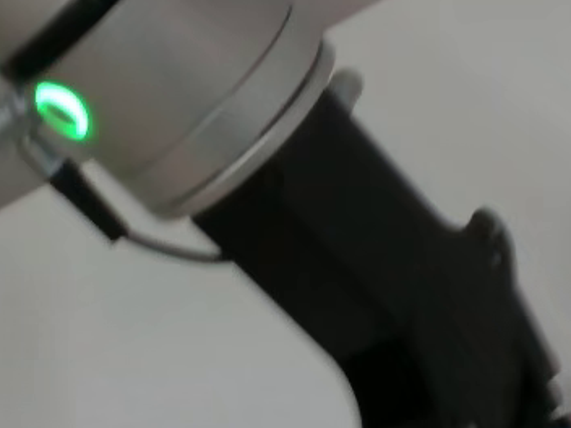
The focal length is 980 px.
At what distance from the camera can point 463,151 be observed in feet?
1.96

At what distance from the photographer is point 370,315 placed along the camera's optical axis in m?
0.28

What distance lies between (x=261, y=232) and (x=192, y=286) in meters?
0.34

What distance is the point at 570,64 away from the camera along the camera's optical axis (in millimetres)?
622

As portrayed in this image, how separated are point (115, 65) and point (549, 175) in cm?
36.8

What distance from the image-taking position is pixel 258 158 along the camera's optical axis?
25.6cm

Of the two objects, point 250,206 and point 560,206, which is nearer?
point 250,206

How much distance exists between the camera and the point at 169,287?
0.61 meters

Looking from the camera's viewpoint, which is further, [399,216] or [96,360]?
[96,360]

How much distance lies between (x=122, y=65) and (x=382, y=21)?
0.52 m

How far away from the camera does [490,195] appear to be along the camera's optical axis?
56.1cm

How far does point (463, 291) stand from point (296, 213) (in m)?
0.06

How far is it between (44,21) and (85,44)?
11mm

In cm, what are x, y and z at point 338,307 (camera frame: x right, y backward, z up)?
(1.5, -28.0, -2.7)

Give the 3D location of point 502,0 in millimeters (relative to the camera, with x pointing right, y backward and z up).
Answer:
(153, -699, 150)

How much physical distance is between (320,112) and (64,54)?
0.07 metres

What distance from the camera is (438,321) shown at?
0.29m

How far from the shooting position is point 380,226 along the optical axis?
0.28 metres

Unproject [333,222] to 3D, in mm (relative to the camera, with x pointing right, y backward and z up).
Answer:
(13, -267, -2)

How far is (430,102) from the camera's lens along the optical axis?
0.64 metres

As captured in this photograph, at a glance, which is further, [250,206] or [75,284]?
[75,284]
